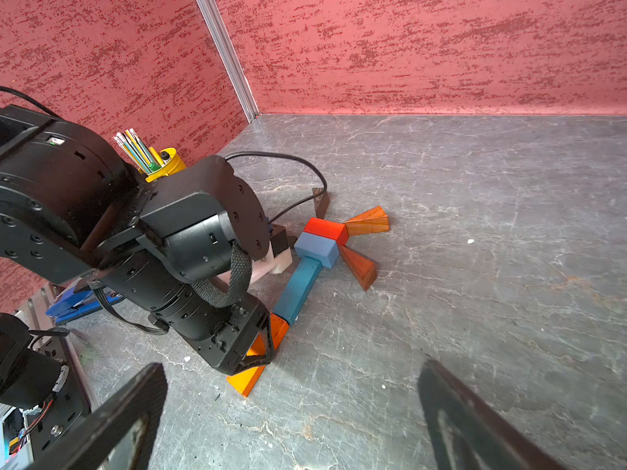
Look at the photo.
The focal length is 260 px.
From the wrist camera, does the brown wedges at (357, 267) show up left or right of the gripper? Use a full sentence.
To grasp the brown wedges at (357, 267), the jaws have to slide right.
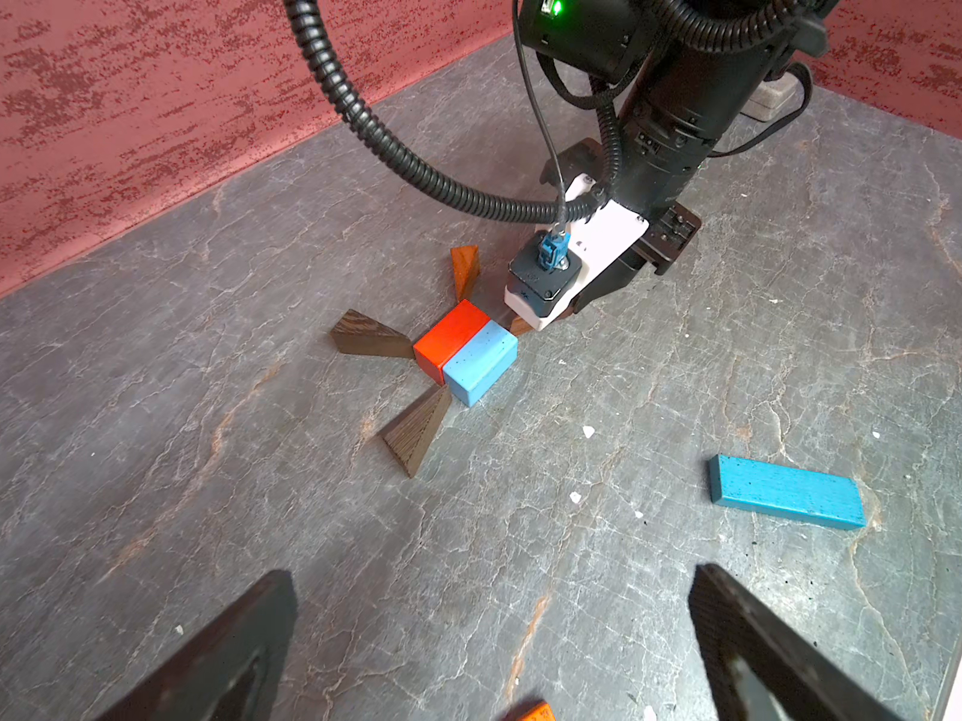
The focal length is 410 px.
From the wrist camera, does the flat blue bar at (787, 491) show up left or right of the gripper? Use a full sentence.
To grasp the flat blue bar at (787, 491), the jaws have to slide right.
